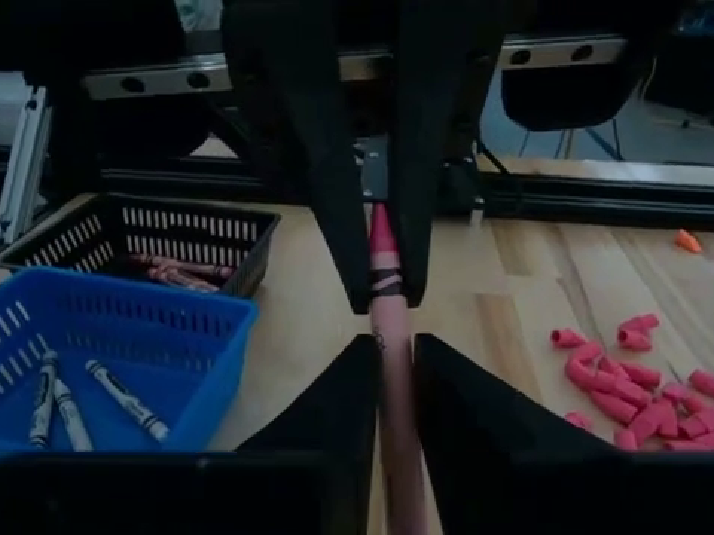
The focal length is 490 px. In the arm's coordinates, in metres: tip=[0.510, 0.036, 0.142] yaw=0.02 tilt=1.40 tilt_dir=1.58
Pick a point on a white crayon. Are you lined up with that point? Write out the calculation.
White crayon: pixel (46, 370)
Going straight down, the gripper lands at: (398, 351)
Offset right in the picture ~ -0.185 m
Offset up in the picture ~ 0.128 m (measured parallel to the ground, though from here the point appears below the landing spot)
Picture right, in the arm's axes = (cos(yaw), sin(yaw)) = (cos(0.02), sin(0.02)) = (1.000, 0.020)
Picture up, in the arm's axes = (-sin(yaw), cos(yaw)) = (-0.020, 1.000)
Move = offset right * picture right + offset up * picture up = -0.185 * (1.000, 0.020) + 0.128 * (-0.020, 1.000) = (-0.188, 0.124) m
Target = tip + move = (0.510, 0.036) + (-0.188, 0.124) = (0.322, 0.160) m
Length of the move = sqrt((-0.188)**2 + 0.124**2) = 0.225 m
Lined up (within 0.02 m)? 0.225 >= 0.02, so no
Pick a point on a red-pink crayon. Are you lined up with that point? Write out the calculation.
Red-pink crayon: pixel (400, 448)
Going straight down, the gripper lands at: (398, 351)
Offset right in the picture ~ 0.000 m
Offset up in the picture ~ -0.019 m
Picture right, in the arm's axes = (cos(yaw), sin(yaw)) = (cos(0.02), sin(0.02)) = (1.000, 0.020)
Picture up, in the arm's axes = (-sin(yaw), cos(yaw)) = (-0.020, 1.000)
Move = offset right * picture right + offset up * picture up = 0.000 * (1.000, 0.020) + (-0.019) * (-0.020, 1.000) = (0.000, -0.019) m
Target = tip + move = (0.510, 0.036) + (0.000, -0.019) = (0.510, 0.017) m
Length of the move = sqrt(0.000**2 + (-0.019)**2) = 0.019 m
Lined up (within 0.02 m)? 0.019 < 0.02, so yes
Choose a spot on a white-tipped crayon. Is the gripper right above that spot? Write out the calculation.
White-tipped crayon: pixel (130, 401)
Going straight down, the gripper lands at: (398, 351)
Offset right in the picture ~ -0.129 m
Offset up in the picture ~ 0.108 m (measured parallel to the ground, though from here the point appears below the landing spot)
Picture right, in the arm's axes = (cos(yaw), sin(yaw)) = (cos(0.02), sin(0.02)) = (1.000, 0.020)
Picture up, in the arm's axes = (-sin(yaw), cos(yaw)) = (-0.020, 1.000)
Move = offset right * picture right + offset up * picture up = -0.129 * (1.000, 0.020) + 0.108 * (-0.020, 1.000) = (-0.131, 0.105) m
Target = tip + move = (0.510, 0.036) + (-0.131, 0.105) = (0.379, 0.141) m
Length of the move = sqrt((-0.131)**2 + 0.105**2) = 0.168 m
Lined up (within 0.02 m)? 0.168 >= 0.02, so no
